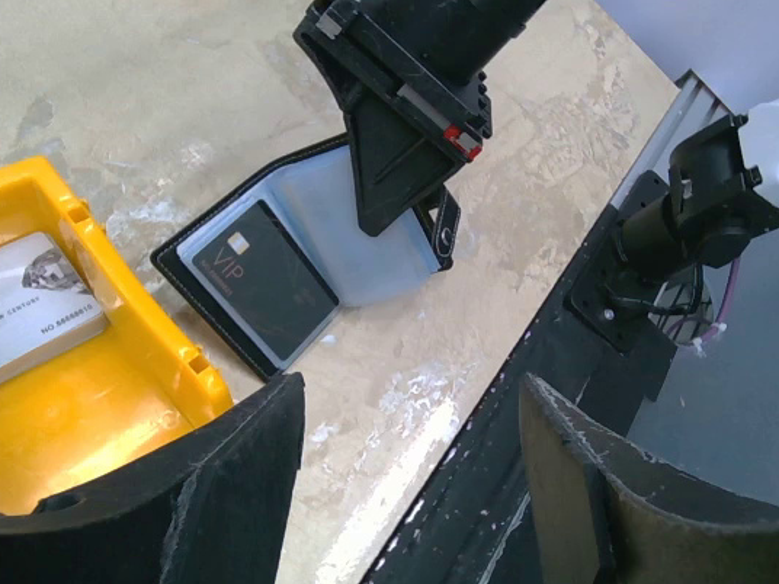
1. Would a gripper nudging the dark card located at (255, 263) straight to the image's vertical midline push it right or left?
A: right B: left
A
2. If the image were mirrored left to right before planning, on which side, right or left, would the dark card located at (255, 263) appear?
A: left B: right
B
